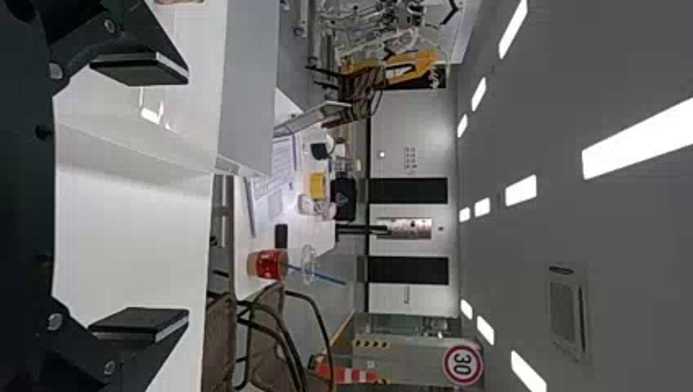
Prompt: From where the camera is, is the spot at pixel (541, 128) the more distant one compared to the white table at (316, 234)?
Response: Yes

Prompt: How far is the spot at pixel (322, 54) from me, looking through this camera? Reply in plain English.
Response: 4.52 metres, roughly.

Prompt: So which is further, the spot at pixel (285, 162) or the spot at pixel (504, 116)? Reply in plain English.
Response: The farther one is the spot at pixel (504, 116).

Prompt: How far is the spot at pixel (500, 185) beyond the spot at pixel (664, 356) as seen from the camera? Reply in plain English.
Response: 3.36 metres, approximately.

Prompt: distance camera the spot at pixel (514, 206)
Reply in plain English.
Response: 5.02 metres from the camera.

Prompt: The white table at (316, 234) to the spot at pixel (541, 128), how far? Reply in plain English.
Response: The distance is about 3.62 metres.

